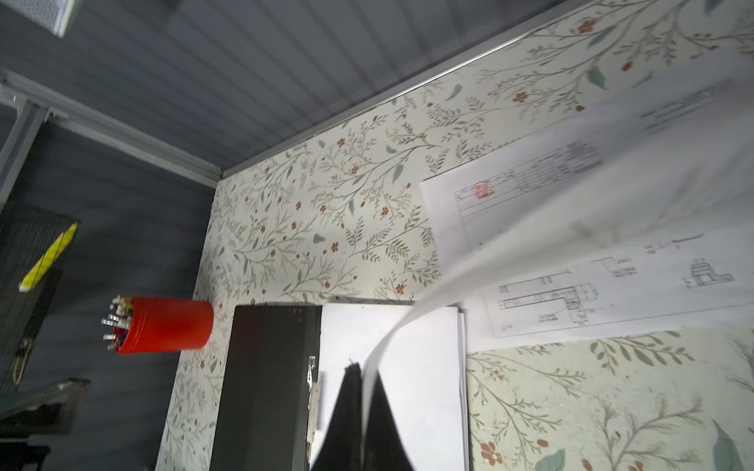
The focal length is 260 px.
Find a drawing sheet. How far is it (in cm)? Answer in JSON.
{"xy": [666, 273], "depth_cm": 22.1}
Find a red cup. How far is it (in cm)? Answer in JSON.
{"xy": [171, 324], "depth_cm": 55.6}
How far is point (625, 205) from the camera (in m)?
0.245
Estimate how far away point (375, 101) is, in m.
0.498
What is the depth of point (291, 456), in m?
0.390
